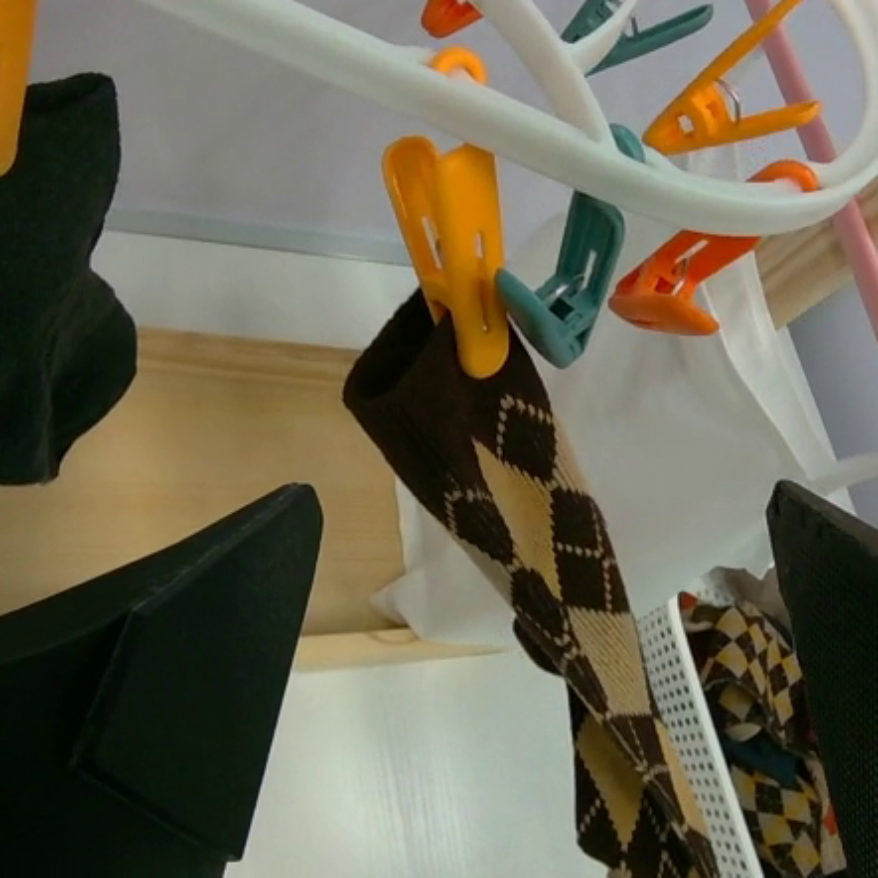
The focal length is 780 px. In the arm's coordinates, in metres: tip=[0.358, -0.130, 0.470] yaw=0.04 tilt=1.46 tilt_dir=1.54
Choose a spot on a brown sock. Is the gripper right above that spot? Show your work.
Brown sock: at (477, 449)
Going straight down, the gripper lands at: (190, 769)
Gap right in the picture ≈ 0.008 m
Gap up in the picture ≈ 0.037 m
Picture right, in the arm's axes = (cos(yaw), sin(yaw)) = (cos(0.04), sin(0.04)) = (0.999, 0.040)
Picture up, in the arm's axes = (-sin(yaw), cos(yaw)) = (-0.040, 0.999)
Move = gap right × picture right + gap up × picture up = 0.008 × (0.999, 0.040) + 0.037 × (-0.040, 0.999) = (0.007, 0.037) m
New position = tip + move = (0.358, -0.130) + (0.007, 0.037) = (0.365, -0.093) m
Length of the move = √(0.007² + 0.037²) = 0.038 m
Lined up (within 0.02 m)? 0.038 ≥ 0.02, so no
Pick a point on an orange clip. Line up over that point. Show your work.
Orange clip: at (654, 296)
Going straight down, the gripper lands at: (190, 769)
Gap right in the picture ≈ 0.034 m
Gap up in the picture ≈ 0.065 m
Picture right, in the arm's axes = (cos(yaw), sin(yaw)) = (cos(0.04), sin(0.04)) = (0.999, 0.040)
Picture up, in the arm's axes = (-sin(yaw), cos(yaw)) = (-0.040, 0.999)
Move = gap right × picture right + gap up × picture up = 0.034 × (0.999, 0.040) + 0.065 × (-0.040, 0.999) = (0.031, 0.066) m
New position = tip + move = (0.358, -0.130) + (0.031, 0.066) = (0.389, -0.064) m
Length of the move = √(0.031² + 0.066²) = 0.073 m
Lined up before moving (within 0.02 m)? 0.073 ≥ 0.02, so no
